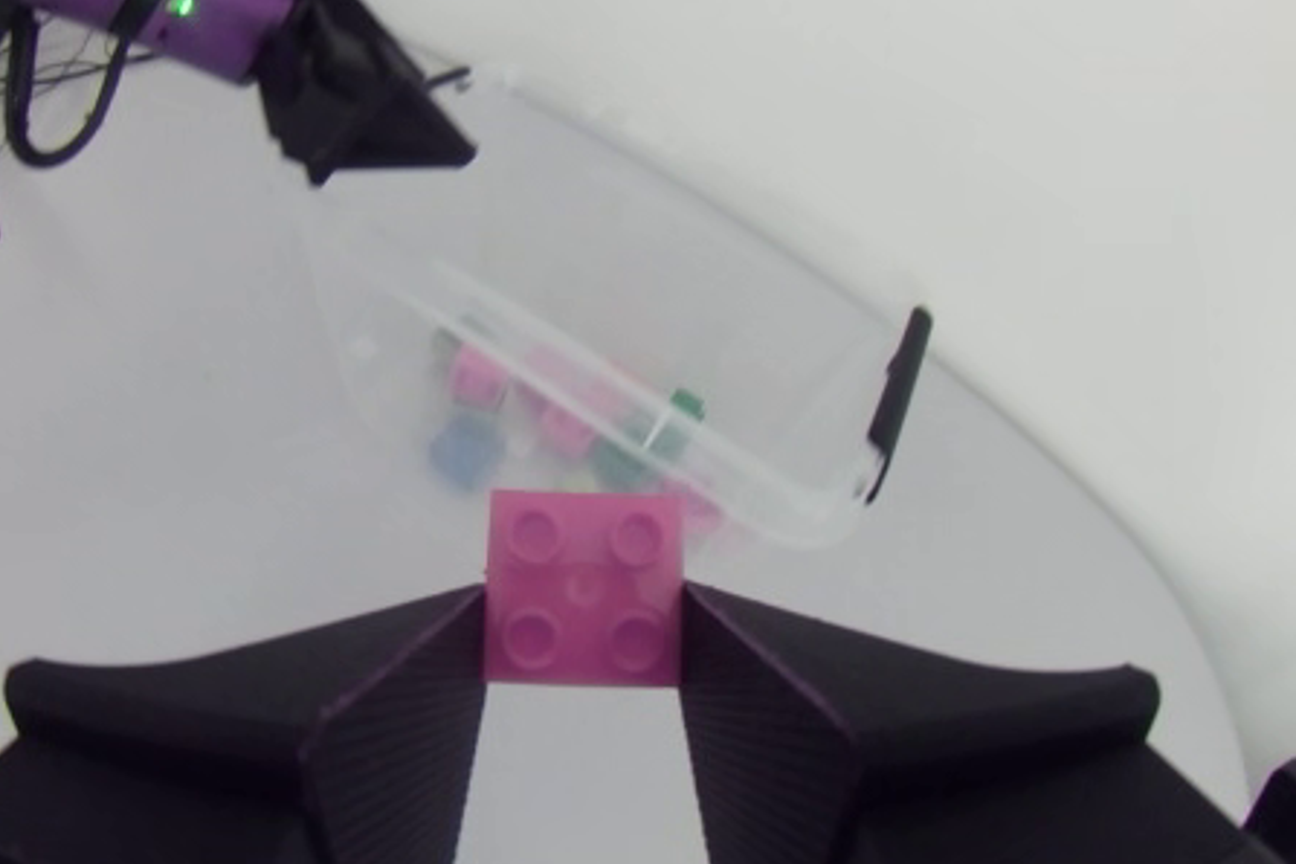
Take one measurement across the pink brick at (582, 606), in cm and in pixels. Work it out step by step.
True span ≈ 3.0 cm
Endpoints: (580, 685), (587, 494)
Span in pixels = √((587 − 580)² + (685 − 494)²) = 191 px
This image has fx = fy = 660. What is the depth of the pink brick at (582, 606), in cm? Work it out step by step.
Distance = focal length × true span / span in pixels = 660 × 3.0 / 191 = 10.4 cm
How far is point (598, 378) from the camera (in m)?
0.211
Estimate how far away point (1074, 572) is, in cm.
44.1
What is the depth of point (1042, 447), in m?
0.528
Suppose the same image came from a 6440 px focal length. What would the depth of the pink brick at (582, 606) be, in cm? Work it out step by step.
Distance = focal length × true span / span in pixels = 6440 × 3.0 / 191 = 101.2 cm
